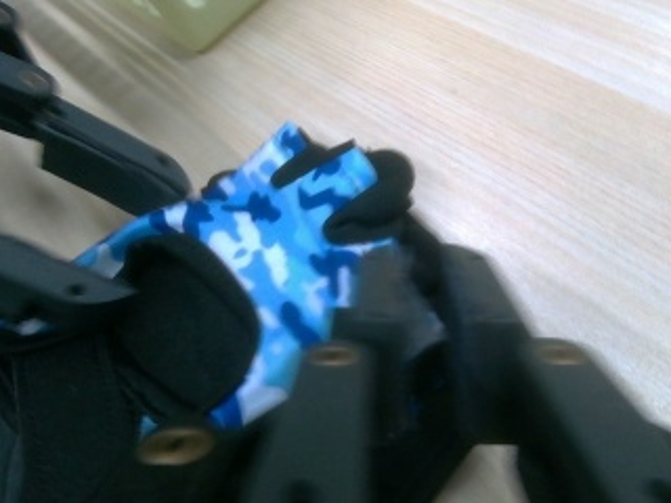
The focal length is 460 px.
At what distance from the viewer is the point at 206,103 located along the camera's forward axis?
0.628ft

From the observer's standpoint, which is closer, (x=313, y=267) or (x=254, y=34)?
(x=313, y=267)

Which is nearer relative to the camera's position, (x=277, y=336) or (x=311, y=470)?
(x=311, y=470)

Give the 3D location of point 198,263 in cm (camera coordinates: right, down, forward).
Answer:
(-3.1, 0.3, 10.7)

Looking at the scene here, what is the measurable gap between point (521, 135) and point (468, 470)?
4.01 inches

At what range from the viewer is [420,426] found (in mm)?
86

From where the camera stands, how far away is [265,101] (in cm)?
18.2

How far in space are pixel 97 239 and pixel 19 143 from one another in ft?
0.27

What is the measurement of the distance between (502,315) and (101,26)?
25.4 centimetres

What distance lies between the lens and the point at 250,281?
0.339 ft

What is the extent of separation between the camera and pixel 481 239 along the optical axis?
0.13 meters

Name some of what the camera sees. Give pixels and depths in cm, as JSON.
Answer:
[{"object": "glove", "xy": [256, 229], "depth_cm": 12.0}]

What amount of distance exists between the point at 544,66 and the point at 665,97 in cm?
3.9

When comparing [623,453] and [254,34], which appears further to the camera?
[254,34]

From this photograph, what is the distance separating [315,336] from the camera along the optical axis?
9.5cm

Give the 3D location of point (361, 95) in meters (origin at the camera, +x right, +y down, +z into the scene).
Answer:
(0.010, -0.058, 0.168)

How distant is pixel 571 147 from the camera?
0.436 ft

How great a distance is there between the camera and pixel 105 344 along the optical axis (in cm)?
10.8
